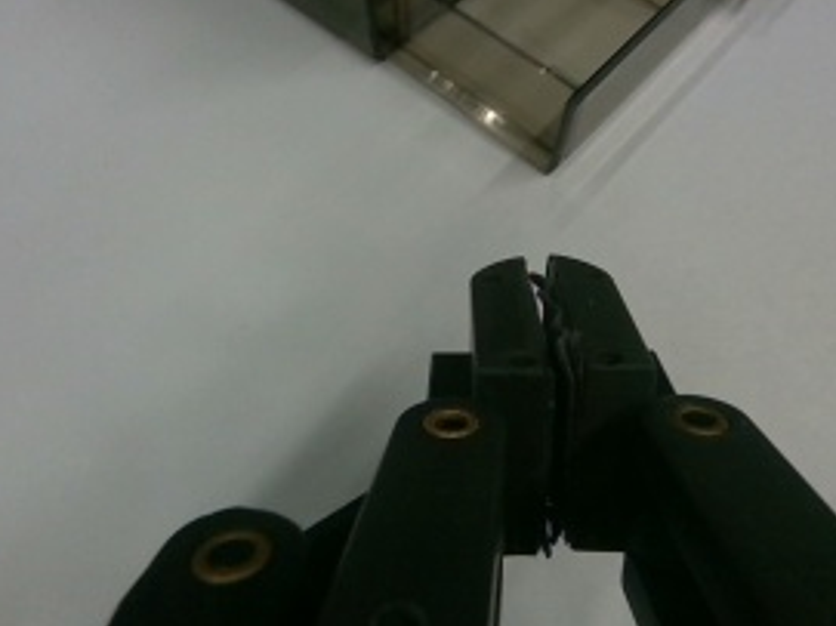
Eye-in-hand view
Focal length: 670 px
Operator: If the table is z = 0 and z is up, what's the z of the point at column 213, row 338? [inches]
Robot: 0.0 in.
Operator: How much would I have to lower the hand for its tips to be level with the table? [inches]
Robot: 2.1 in.
